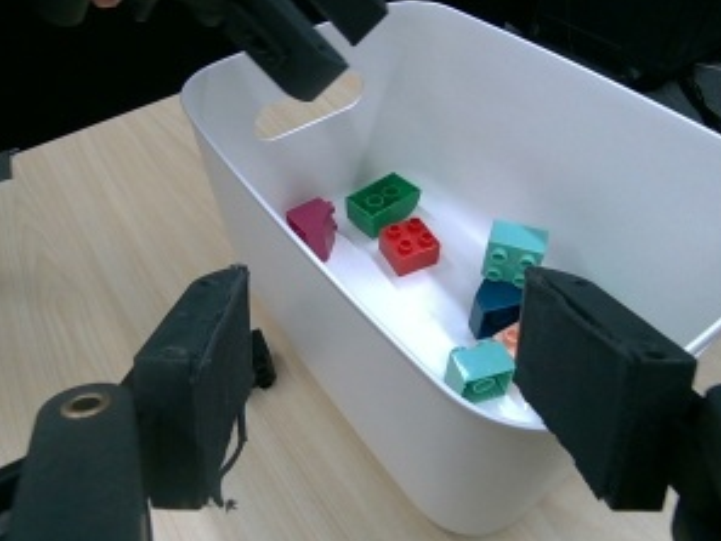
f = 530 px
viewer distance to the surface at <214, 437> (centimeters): 7.9
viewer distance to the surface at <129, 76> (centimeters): 89.5
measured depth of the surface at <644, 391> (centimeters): 6.9
